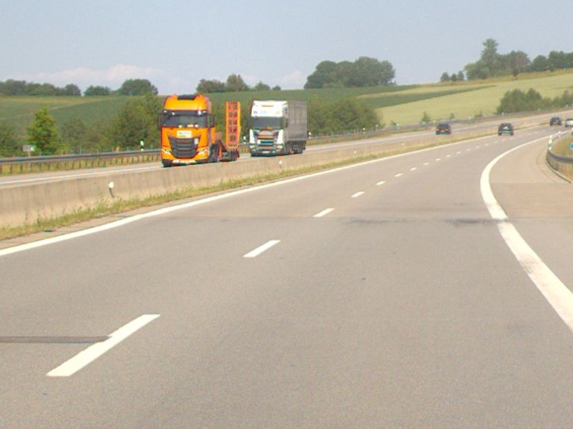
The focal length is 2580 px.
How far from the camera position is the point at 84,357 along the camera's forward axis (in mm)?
18261

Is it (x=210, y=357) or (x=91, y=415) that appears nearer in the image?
(x=91, y=415)

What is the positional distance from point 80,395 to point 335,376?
2.00 metres

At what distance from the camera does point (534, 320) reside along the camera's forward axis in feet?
72.5

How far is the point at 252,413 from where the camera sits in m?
14.5

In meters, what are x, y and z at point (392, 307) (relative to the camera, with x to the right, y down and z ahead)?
(0.97, 0.85, 23.78)

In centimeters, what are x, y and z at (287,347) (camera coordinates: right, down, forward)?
(1, 97, 1896)

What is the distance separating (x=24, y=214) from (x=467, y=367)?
86.6 ft

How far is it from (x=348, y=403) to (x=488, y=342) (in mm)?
4489

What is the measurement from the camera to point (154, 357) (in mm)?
18211

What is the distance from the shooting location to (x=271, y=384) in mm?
16302

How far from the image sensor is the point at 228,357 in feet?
59.6

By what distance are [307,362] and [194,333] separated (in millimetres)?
2598

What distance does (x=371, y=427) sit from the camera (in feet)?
45.4

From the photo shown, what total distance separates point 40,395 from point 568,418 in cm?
326

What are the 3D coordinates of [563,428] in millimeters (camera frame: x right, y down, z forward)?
(1486, 1148, 13854)

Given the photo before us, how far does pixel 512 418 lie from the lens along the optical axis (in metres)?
14.3

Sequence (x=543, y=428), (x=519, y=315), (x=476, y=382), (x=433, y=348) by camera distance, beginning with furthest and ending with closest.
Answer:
(x=519, y=315), (x=433, y=348), (x=476, y=382), (x=543, y=428)

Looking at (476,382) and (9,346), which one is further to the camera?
(9,346)

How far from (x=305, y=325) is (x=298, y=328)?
340mm

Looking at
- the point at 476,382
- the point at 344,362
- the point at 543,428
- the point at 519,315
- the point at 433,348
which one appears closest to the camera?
the point at 543,428

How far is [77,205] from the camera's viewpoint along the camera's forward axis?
160 ft

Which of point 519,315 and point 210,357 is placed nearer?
point 210,357
